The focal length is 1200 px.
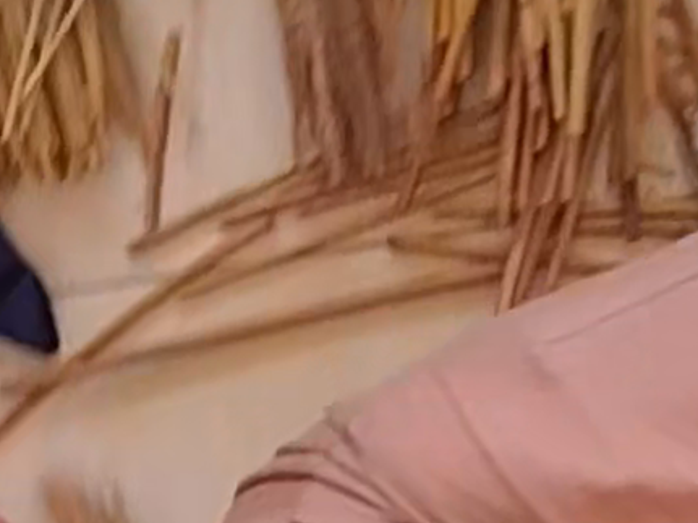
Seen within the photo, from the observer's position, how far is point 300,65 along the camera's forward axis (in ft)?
2.134

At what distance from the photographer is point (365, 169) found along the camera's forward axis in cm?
67.4

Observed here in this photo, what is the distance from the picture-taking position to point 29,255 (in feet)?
2.366

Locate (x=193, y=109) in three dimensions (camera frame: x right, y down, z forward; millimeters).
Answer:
(-94, -92, 716)

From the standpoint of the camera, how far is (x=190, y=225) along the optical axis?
72.4 centimetres

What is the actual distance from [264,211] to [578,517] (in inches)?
16.36

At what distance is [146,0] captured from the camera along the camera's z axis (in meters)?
0.700

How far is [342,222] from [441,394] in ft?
1.188

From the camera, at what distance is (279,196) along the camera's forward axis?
0.718m

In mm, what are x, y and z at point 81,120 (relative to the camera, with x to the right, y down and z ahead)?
(-156, -82, 689)

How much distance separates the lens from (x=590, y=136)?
0.704 m

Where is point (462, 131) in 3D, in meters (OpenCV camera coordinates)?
(0.066, -0.076, 0.701)

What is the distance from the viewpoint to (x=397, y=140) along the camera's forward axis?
663 millimetres

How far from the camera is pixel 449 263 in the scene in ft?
2.352

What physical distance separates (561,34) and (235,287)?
243 millimetres
